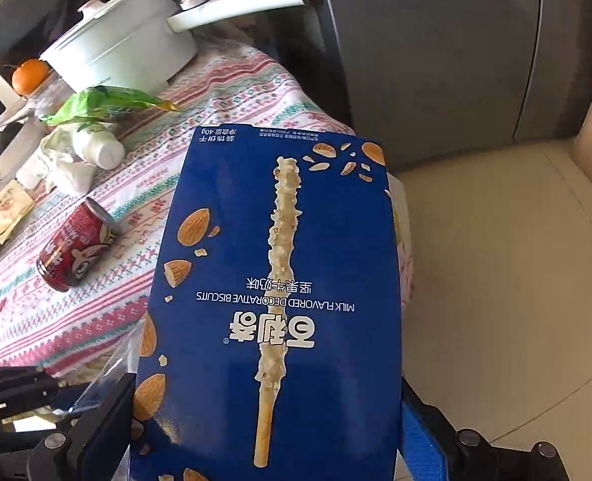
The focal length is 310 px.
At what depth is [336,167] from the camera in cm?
12.8

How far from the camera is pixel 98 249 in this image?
0.246 meters

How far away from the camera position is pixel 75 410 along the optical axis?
6.25 inches

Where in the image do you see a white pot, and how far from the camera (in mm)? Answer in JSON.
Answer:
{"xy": [125, 52], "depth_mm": 334}

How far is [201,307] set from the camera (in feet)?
0.316

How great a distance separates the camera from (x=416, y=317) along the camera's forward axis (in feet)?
1.531

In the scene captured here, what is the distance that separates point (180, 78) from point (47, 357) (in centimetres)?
42.9

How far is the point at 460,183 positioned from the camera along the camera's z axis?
0.580 metres

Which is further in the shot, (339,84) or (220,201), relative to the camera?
(339,84)

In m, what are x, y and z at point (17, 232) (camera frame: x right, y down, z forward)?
(-0.450, -0.037, 0.357)

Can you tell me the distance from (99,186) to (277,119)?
0.236m

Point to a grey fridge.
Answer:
(437, 37)

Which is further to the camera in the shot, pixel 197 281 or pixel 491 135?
pixel 491 135

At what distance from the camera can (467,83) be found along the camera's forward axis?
433mm

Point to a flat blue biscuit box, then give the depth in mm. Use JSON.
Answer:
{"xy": [271, 339], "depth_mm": 93}

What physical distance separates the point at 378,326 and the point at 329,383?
2.5cm

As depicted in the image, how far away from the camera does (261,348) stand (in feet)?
0.299

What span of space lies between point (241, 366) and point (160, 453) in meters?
0.040

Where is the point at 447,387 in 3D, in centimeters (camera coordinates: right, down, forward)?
(24.3, 21.6, 40.3)

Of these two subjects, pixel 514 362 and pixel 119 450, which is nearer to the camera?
pixel 119 450
